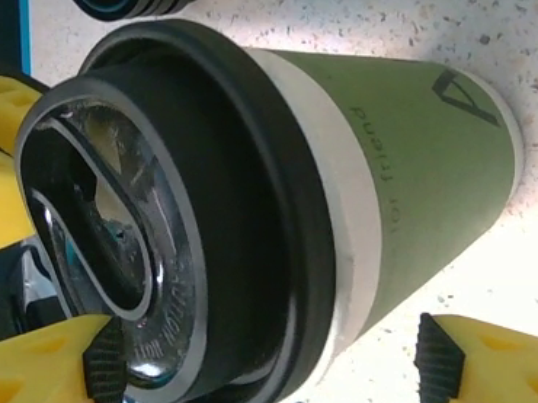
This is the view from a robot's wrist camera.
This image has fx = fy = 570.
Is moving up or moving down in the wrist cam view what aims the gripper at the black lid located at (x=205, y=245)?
up

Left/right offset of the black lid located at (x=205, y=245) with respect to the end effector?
left by 1.0 centimeters

